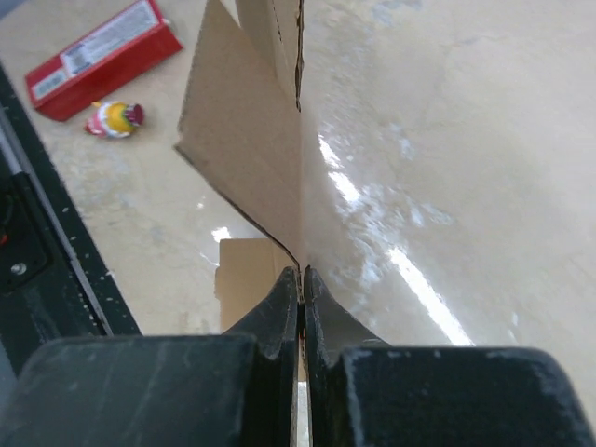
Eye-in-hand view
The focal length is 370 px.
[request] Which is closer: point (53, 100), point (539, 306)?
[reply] point (539, 306)
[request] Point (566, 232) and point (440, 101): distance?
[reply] roughly 17.5 cm
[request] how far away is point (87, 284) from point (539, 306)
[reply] roughly 47.3 cm
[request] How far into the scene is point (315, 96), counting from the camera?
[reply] roughly 40.1 cm
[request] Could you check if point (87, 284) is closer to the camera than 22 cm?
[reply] no
